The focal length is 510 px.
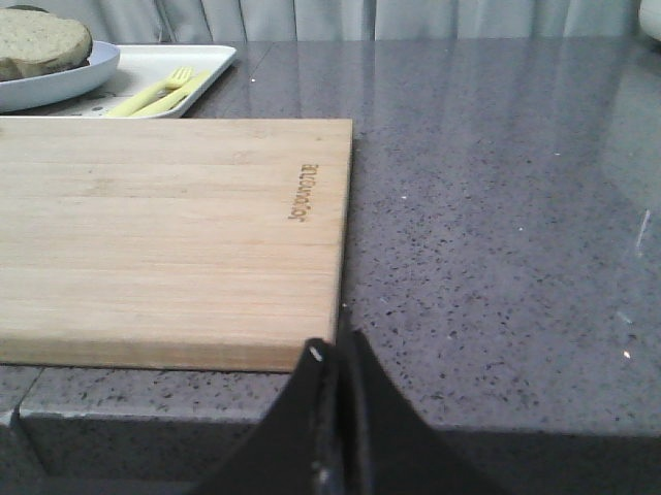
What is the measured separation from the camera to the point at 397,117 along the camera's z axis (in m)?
0.44

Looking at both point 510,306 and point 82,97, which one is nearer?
point 510,306

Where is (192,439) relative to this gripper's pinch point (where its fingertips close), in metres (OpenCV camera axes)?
(-0.050, 0.040, 0.064)

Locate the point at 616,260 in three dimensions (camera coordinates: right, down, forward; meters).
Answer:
(0.142, 0.012, 0.253)

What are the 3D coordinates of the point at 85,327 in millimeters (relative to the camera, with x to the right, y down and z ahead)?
(-93, 35, 196)

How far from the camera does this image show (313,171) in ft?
1.01

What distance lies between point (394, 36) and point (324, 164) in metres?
0.46

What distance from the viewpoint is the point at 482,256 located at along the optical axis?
0.26 meters

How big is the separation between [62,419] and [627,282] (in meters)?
0.24

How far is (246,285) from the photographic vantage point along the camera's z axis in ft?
0.70

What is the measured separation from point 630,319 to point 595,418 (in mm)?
61

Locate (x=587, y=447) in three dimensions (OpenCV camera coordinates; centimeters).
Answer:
(8.7, 7.1, 17.2)

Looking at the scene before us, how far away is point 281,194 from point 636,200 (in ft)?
0.69

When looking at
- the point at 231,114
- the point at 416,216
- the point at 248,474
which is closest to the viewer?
the point at 248,474

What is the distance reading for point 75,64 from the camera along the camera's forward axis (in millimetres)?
463

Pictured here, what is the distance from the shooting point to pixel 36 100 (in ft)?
1.43

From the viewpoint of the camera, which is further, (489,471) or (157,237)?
(157,237)

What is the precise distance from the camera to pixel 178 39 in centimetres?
73.0

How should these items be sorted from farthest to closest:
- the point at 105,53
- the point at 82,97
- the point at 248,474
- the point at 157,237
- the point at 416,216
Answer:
the point at 105,53 → the point at 82,97 → the point at 416,216 → the point at 157,237 → the point at 248,474

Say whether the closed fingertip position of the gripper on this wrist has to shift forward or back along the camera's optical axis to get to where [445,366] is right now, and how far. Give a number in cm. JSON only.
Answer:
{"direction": "forward", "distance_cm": 7.9}

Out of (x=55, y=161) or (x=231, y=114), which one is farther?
(x=231, y=114)

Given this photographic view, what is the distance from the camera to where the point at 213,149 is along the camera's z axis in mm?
342

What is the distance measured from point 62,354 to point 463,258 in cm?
18.3

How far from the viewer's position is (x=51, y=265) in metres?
0.23

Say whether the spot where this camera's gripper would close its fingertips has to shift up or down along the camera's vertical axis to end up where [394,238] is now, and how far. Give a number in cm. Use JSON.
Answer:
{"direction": "up", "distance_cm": 3.0}

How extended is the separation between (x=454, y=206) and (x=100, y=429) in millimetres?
215

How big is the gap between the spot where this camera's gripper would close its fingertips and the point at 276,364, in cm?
7.9
